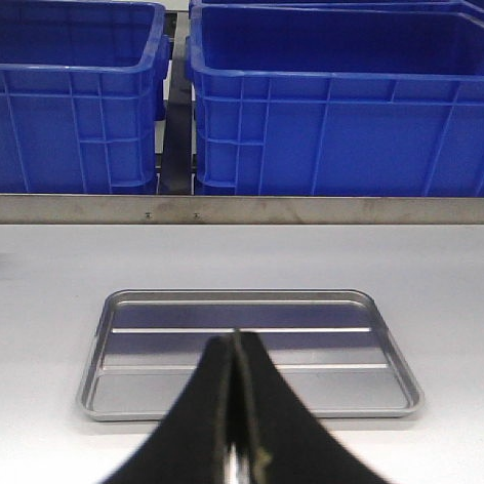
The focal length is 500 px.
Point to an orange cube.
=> I can't see the orange cube here.
At which pixel can you see any tray, and how far away, in centimetres?
=> column 248, row 354, 10 cm
